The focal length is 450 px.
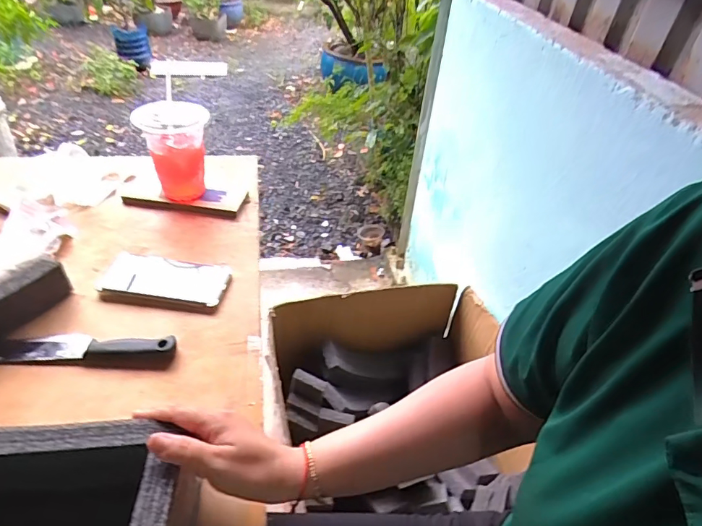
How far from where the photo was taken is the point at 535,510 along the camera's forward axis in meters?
0.24

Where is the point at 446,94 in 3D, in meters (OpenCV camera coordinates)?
(0.241, -0.427, 1.146)

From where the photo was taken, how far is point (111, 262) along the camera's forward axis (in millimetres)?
656

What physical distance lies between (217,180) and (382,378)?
59.8 cm

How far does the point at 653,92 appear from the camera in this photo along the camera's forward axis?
621 millimetres

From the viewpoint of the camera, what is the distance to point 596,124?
0.69 m

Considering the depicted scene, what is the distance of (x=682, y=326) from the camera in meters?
0.21

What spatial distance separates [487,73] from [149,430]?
3.081 ft

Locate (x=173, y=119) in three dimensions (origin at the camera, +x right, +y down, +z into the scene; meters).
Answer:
(-0.288, -0.233, 0.735)

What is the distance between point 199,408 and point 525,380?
35.2 centimetres

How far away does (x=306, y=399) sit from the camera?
967 millimetres

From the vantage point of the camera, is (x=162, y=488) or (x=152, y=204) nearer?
(x=162, y=488)

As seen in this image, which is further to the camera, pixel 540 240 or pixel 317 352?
pixel 317 352

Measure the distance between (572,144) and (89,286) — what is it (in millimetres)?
765

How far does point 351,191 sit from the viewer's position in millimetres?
2566

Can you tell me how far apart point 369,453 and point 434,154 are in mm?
1090

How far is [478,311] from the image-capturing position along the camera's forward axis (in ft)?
3.51

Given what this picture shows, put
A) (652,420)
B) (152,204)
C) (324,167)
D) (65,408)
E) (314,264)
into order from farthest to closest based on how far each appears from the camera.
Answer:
1. (324,167)
2. (314,264)
3. (152,204)
4. (65,408)
5. (652,420)

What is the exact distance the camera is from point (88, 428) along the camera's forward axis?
1.222 ft

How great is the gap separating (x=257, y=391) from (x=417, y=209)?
1.15 meters

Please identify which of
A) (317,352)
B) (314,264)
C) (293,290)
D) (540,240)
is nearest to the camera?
(540,240)

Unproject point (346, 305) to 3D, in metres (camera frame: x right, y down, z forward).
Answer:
(-0.011, 0.102, 1.098)

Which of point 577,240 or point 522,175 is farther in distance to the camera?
point 522,175
